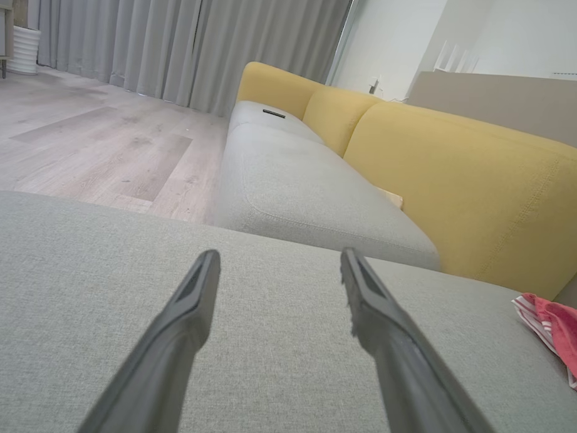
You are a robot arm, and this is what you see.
closest between the point at (x=146, y=276) and the point at (x=123, y=43): point at (x=146, y=276)
the point at (x=285, y=31) depth beyond the point at (x=421, y=120) (inches): 86
distance the point at (x=421, y=120) to the point at (x=225, y=308) (inches): 46
estimated 3D distance, the point at (x=285, y=31) to the point at (x=232, y=203) (inches): 129
less depth (the point at (x=232, y=203) vs the point at (x=225, y=308)): point at (x=225, y=308)
